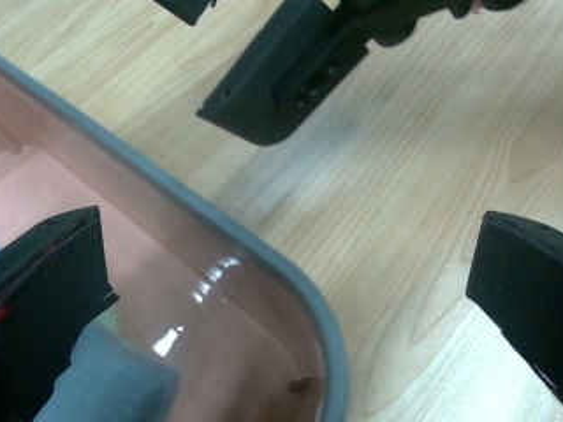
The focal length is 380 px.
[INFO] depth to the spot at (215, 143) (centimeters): 24.2
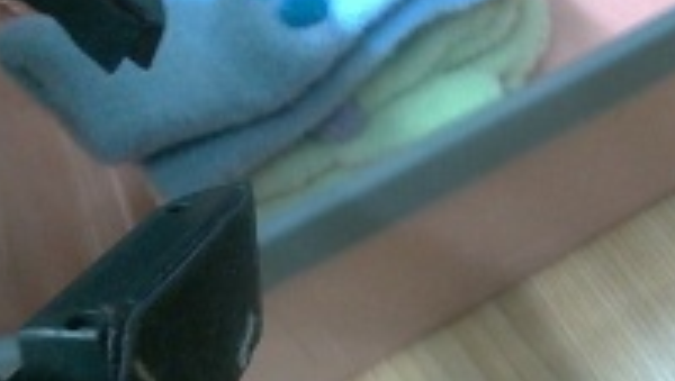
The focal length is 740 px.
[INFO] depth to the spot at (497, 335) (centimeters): 20.0
